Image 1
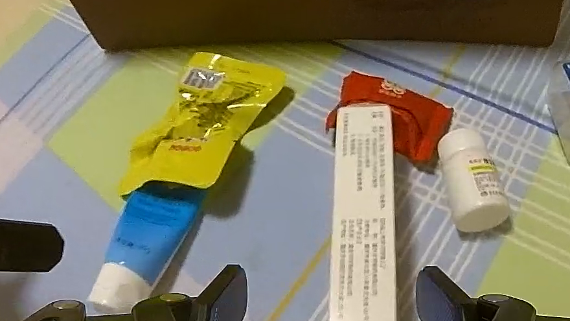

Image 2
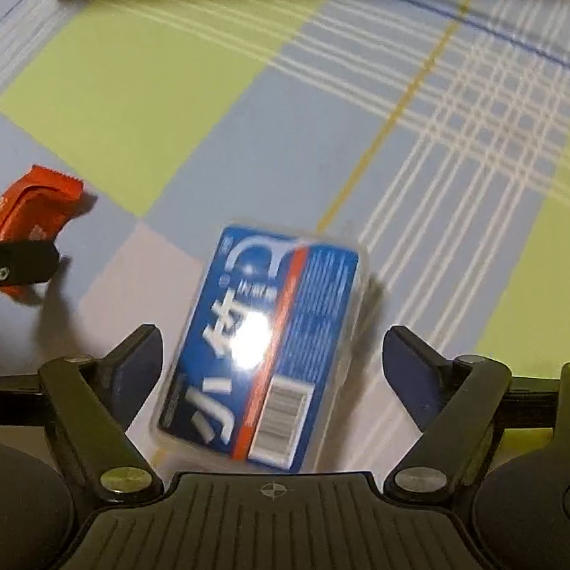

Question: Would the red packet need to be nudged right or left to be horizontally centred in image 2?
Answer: Right.

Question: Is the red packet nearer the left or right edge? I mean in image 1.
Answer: Right.

